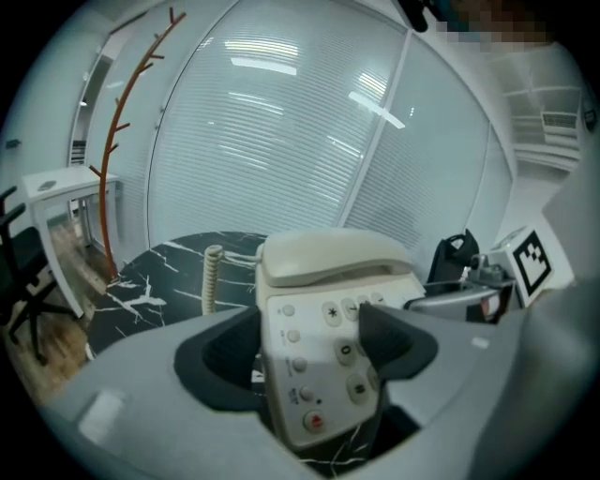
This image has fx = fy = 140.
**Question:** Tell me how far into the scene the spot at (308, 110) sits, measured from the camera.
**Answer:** 0.533 metres

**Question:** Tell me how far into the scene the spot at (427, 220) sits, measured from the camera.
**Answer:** 0.813 metres

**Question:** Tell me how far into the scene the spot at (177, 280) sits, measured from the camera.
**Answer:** 0.270 metres

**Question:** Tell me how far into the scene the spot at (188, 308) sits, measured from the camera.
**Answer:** 0.228 metres

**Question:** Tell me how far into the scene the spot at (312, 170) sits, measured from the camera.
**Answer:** 0.644 metres

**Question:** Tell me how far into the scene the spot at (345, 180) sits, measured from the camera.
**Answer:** 0.676 metres

